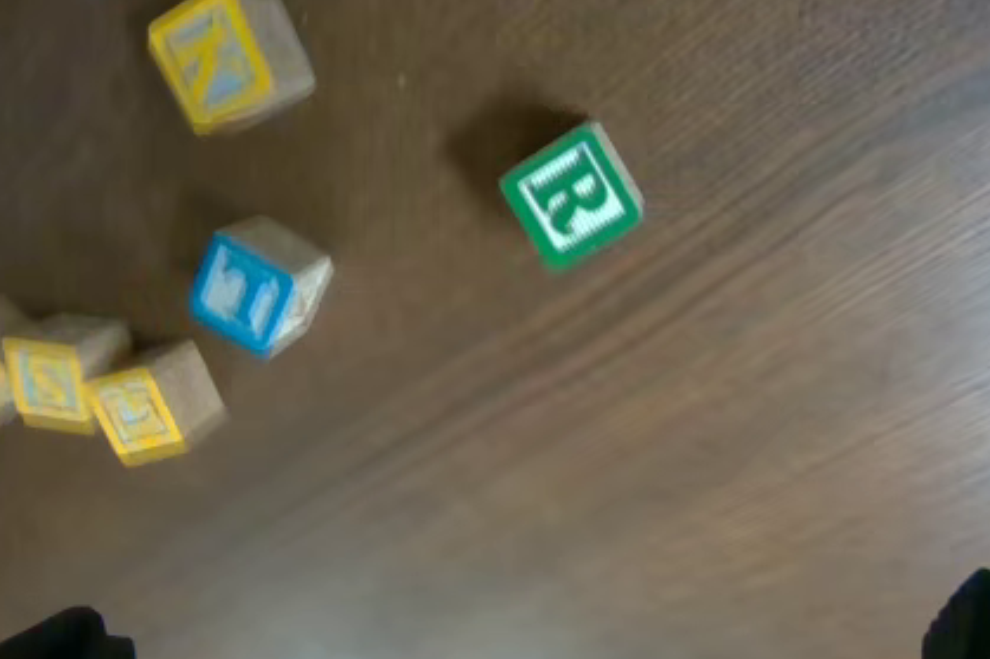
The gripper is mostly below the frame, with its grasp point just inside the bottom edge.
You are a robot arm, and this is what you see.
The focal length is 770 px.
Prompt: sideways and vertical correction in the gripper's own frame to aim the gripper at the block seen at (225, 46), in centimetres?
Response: 7.7 centimetres left / 6.6 centimetres up

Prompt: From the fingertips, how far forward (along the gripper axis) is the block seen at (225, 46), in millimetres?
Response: 167 millimetres

